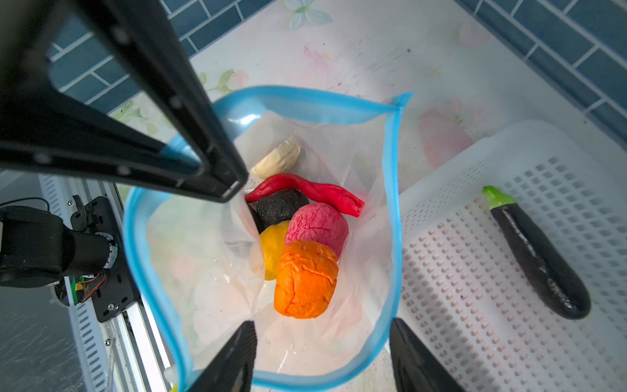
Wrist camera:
(1) Suppose a fan blew on the black toy eggplant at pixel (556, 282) from the side that faces the centre of the picture. Which way would it get pushed, right or left?
Solution: right
(2) Tapping the black toy eggplant on its right edge sends it which way, away from the centre or toward the centre of the image?
Solution: toward the centre
(3) If two balls were rolled at equal speed straight from the camera, one to the black toy eggplant and one to the orange ball, which object would be hit later, the black toy eggplant or the orange ball?
Solution: the black toy eggplant
(4) Would the lens need a shorter focus distance for the black toy eggplant than for the orange ball?
Solution: no
